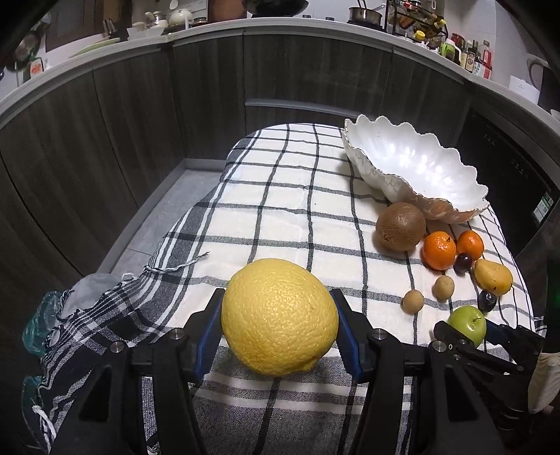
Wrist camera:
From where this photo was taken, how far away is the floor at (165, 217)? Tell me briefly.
The floor at (165, 217) sits 92.2 centimeters from the camera.
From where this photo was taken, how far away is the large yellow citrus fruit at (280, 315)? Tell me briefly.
The large yellow citrus fruit at (280, 315) sits 8.3 centimeters from the camera.
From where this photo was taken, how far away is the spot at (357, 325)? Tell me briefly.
The spot at (357, 325) sits 8.1 centimeters from the camera.
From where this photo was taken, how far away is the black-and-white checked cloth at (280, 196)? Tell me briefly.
The black-and-white checked cloth at (280, 196) sits 28.0 centimeters from the camera.
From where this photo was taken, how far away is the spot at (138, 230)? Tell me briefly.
The spot at (138, 230) sits 85.4 centimeters from the camera.
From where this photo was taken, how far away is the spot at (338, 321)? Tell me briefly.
The spot at (338, 321) sits 9.1 centimeters from the camera.
